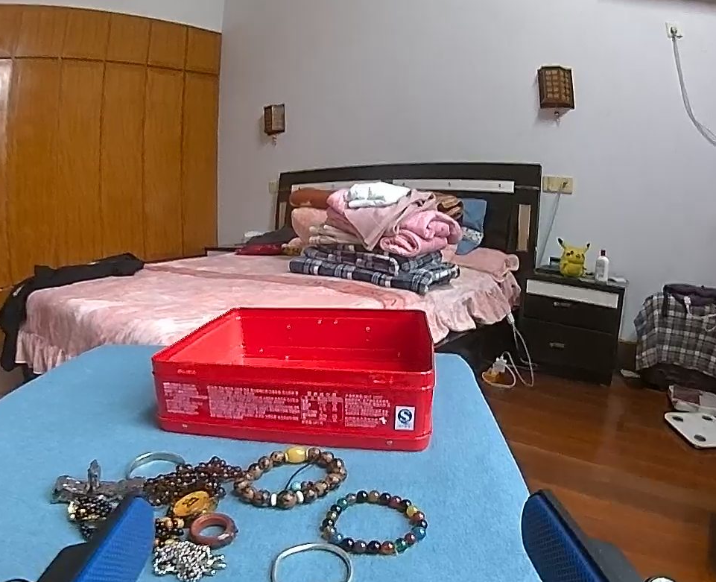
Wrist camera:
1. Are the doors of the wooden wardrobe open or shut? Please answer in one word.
Shut
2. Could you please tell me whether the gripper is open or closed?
It is open.
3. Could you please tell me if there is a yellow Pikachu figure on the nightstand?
Yes, there is.
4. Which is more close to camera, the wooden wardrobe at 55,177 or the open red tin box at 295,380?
the open red tin box
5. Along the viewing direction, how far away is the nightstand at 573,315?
196 centimeters
